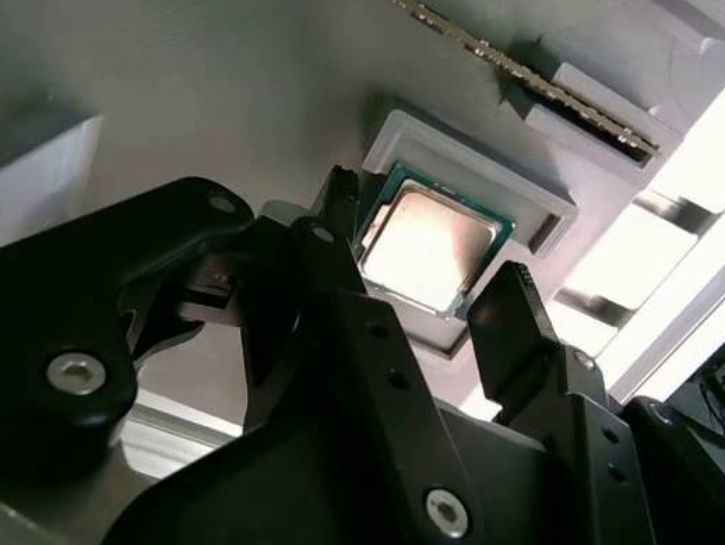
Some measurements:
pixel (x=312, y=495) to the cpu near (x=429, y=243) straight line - 9.5 centimetres
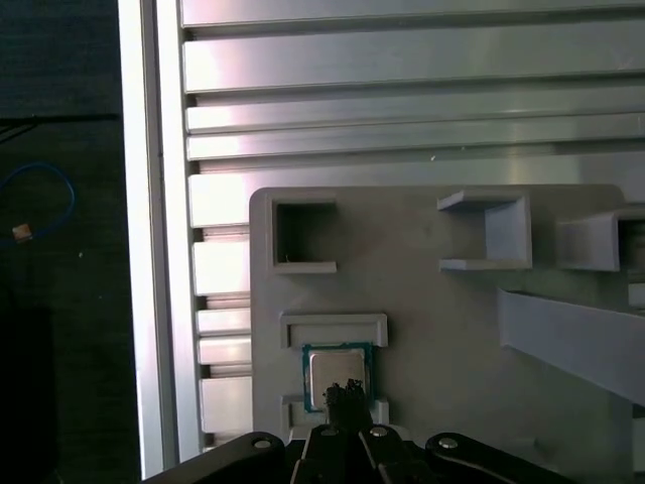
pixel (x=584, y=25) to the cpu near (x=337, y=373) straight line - 25.2 centimetres
